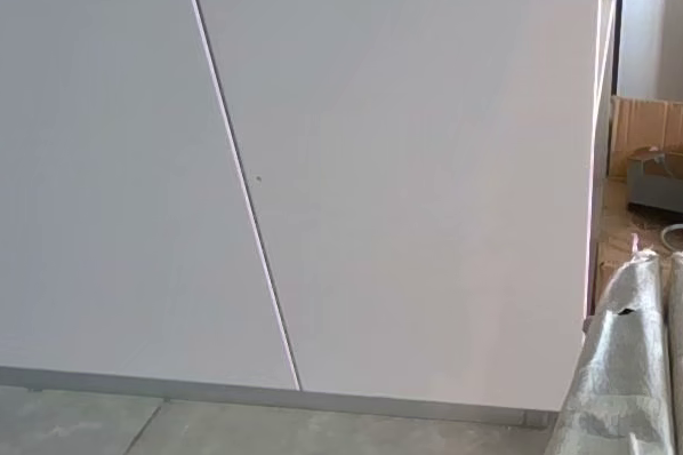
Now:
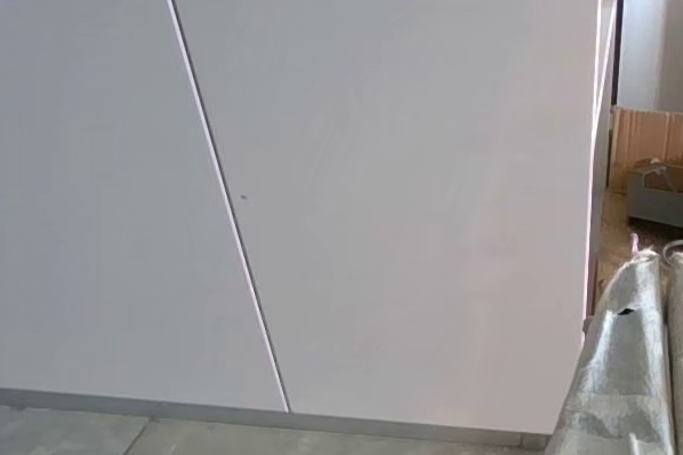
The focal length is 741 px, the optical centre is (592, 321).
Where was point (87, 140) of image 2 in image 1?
[110, 123]
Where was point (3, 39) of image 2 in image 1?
[32, 26]
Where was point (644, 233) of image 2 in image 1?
[644, 220]
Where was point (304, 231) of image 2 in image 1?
[317, 212]
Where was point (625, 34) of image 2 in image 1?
[624, 28]
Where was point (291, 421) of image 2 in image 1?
[301, 401]
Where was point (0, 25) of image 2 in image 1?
[29, 13]
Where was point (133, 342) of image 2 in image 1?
[150, 322]
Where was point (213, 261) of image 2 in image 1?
[228, 241]
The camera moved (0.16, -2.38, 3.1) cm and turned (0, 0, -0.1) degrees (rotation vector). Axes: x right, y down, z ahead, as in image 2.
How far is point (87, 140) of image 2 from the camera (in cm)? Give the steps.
Same point in image 1: (110, 123)
Lens distortion: too large to triangulate
Estimated depth ~ 68.9 cm
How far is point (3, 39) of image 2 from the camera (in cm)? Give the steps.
Same point in image 1: (32, 26)
Lens distortion: too large to triangulate
Estimated depth ~ 63.4 cm
